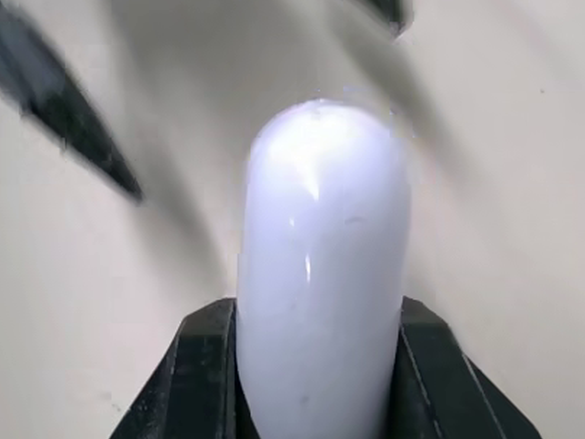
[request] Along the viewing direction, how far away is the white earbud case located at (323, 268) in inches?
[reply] The camera is 2.6 inches from the white earbud case located at (323, 268).
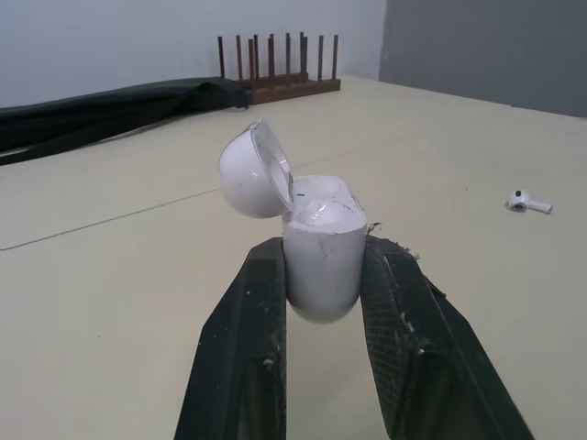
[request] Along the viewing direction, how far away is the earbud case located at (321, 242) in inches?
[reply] The camera is 3.1 inches from the earbud case located at (321, 242).
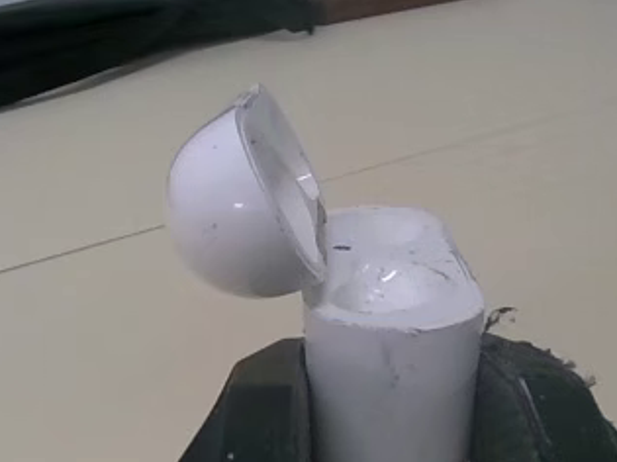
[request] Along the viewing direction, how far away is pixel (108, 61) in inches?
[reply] The camera is 20.9 inches from pixel (108, 61).
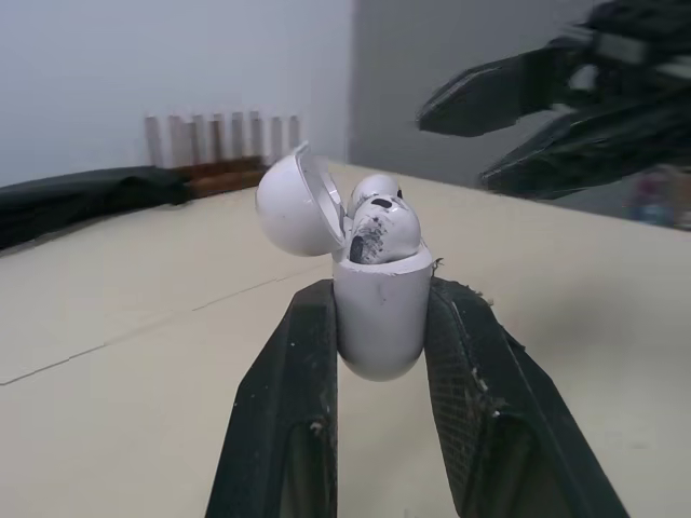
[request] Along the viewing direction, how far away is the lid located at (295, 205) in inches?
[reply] The camera is 3.1 inches from the lid located at (295, 205).
